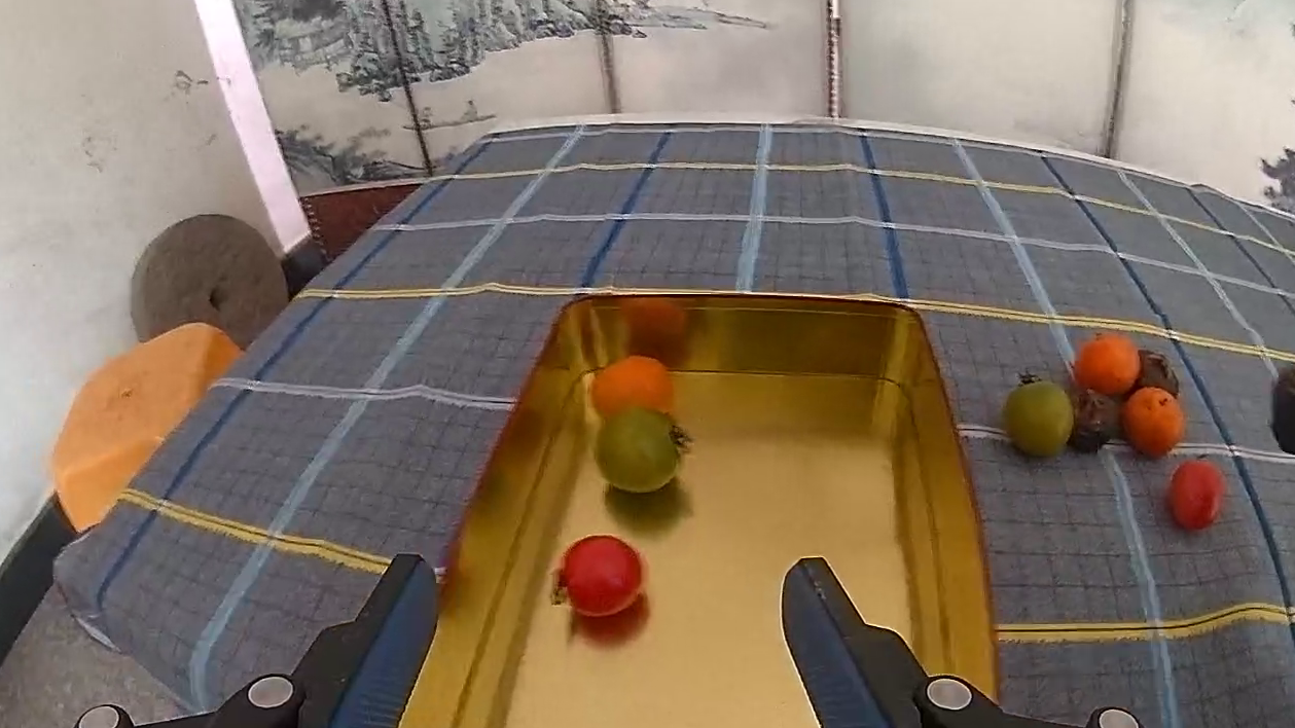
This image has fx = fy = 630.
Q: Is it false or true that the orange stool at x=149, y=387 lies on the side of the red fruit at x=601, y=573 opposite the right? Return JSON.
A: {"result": "true"}
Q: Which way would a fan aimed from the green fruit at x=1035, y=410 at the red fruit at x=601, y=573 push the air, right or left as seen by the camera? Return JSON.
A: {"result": "left"}
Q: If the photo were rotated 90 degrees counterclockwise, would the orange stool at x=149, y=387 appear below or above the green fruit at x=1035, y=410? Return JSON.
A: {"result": "below"}
